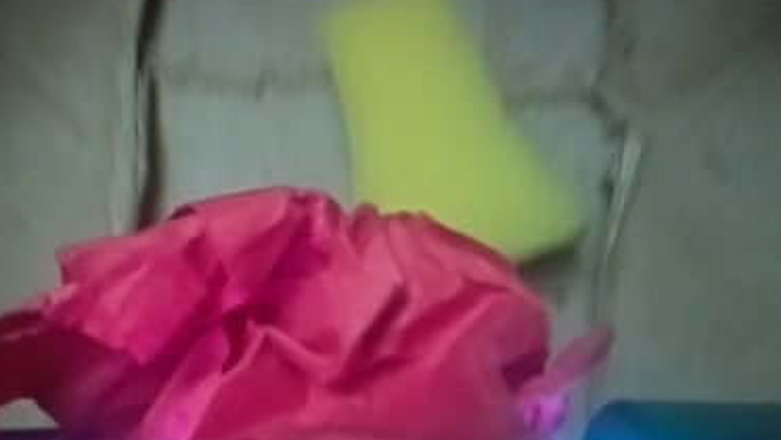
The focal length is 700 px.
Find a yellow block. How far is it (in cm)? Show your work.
Position in the image: (430, 126)
Opposite edges: (354, 186), (500, 92)
Span in the image = √((500 - 354)² + (186 - 92)²) = 174 px
True span ≈ 3.0 cm
Distance from the camera = focal length · true span / span in the image = 700 · 3.0 / 174 = 12.1 cm
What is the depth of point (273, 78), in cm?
15.0
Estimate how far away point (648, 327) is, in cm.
14.1
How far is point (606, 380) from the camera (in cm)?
14.1
